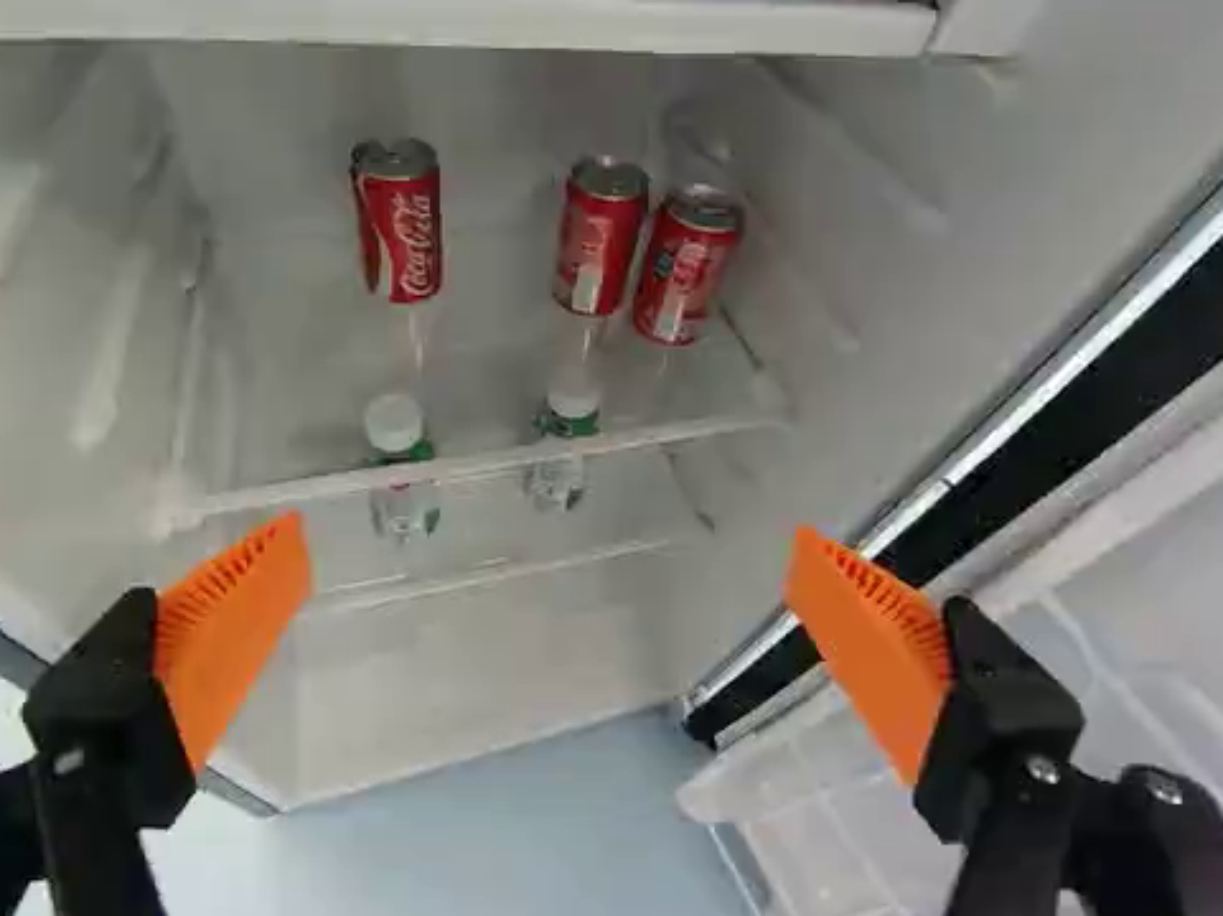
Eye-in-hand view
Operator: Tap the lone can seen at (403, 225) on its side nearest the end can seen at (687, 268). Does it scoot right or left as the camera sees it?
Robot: left
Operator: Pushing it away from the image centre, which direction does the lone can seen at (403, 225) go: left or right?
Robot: left
